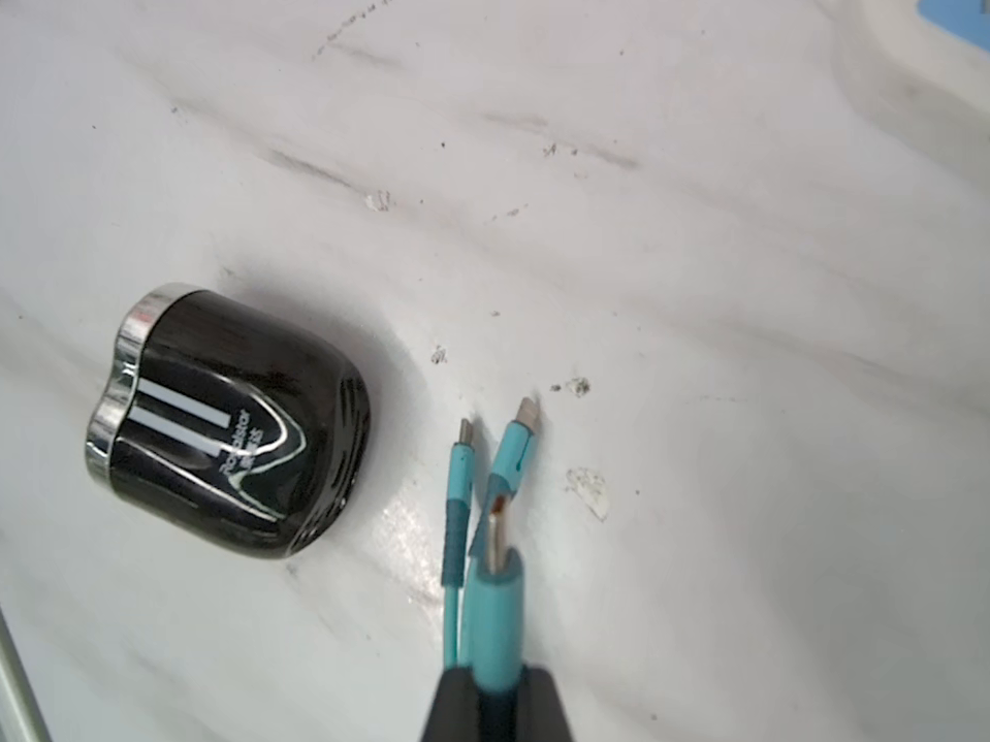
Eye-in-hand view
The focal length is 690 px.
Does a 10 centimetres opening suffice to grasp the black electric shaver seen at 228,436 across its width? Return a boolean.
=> true
